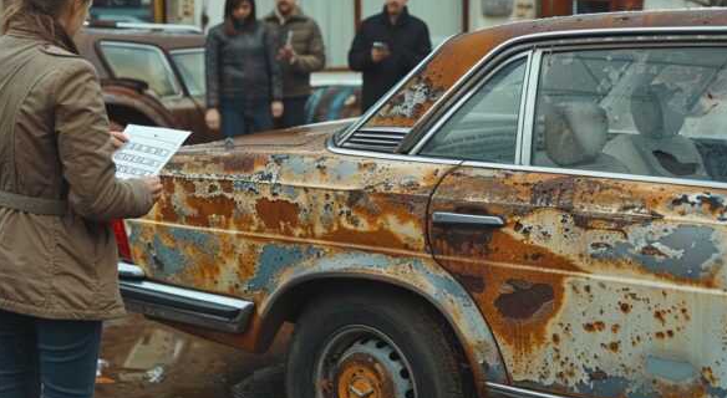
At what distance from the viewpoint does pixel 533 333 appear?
3.74m

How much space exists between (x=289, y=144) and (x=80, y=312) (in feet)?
5.13

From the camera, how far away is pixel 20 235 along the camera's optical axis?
10.4ft

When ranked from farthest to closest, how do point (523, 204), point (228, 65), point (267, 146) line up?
1. point (228, 65)
2. point (267, 146)
3. point (523, 204)

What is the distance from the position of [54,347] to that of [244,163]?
1418 mm

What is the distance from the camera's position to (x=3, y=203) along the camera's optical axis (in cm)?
320

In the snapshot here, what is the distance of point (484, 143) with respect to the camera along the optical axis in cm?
405

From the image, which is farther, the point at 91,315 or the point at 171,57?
the point at 171,57

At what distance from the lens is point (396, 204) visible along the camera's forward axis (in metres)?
4.00

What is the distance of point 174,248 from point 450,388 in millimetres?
1259

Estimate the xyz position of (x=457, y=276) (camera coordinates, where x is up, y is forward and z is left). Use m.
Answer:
(-0.25, 3.88, -0.30)

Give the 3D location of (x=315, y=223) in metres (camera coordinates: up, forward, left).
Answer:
(-0.08, 4.19, 0.16)

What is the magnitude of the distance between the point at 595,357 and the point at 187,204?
172 cm

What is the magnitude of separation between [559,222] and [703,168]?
0.45 meters

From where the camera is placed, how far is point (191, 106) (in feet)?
31.3

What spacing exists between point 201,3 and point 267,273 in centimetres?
915

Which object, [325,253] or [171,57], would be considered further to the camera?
[171,57]

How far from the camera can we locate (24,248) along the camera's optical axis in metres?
3.17

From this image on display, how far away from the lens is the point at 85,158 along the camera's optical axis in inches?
121

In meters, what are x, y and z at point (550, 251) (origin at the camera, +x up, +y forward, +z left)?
(-0.16, 3.69, -0.57)

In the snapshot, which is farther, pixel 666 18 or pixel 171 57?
pixel 171 57

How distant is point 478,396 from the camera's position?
402cm

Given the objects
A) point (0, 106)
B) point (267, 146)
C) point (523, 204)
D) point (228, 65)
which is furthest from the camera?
point (228, 65)
